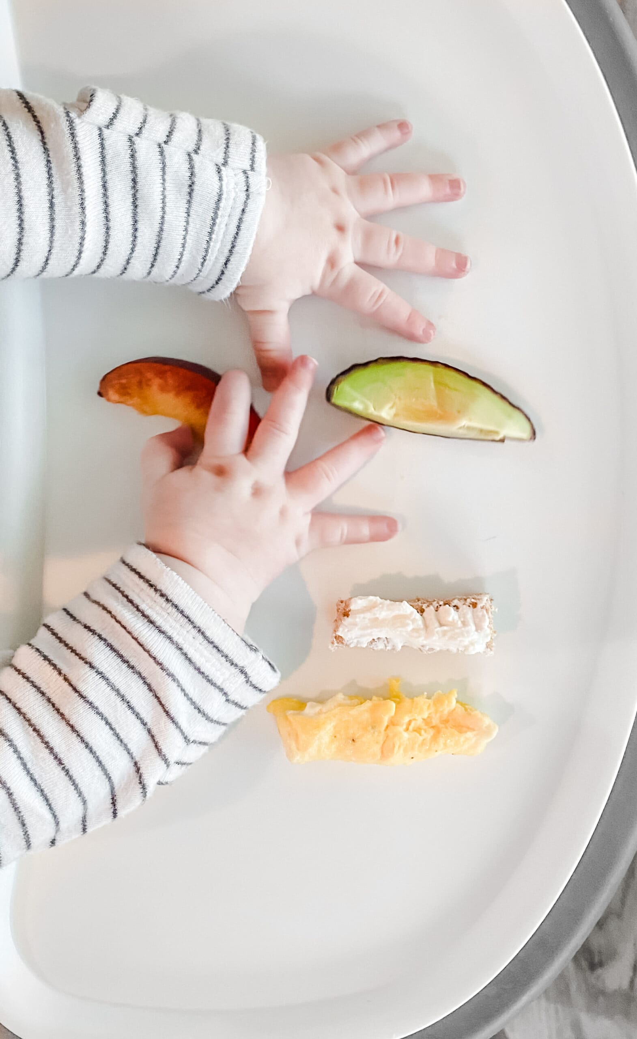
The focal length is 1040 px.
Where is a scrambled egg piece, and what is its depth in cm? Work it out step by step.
Pixel: (381, 728)
Endpoints: (280, 728), (496, 728)
Apparent size = 496 - 280 = 216 px
True size ≈ 7.4 cm
Depth = focal length × true size / apparent size = 1040 × 7.4 / 216 = 35.6 cm
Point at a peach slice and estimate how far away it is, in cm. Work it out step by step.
Pixel: (166, 391)
Endpoints: (104, 376), (258, 416)
Apparent size = √((258 - 104)² + (416 - 376)²) = 159 px
True size ≈ 5.5 cm
Depth = focal length × true size / apparent size = 1040 × 5.5 / 159 = 36.0 cm
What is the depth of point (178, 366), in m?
0.358
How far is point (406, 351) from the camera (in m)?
0.363
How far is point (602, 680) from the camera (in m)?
0.361
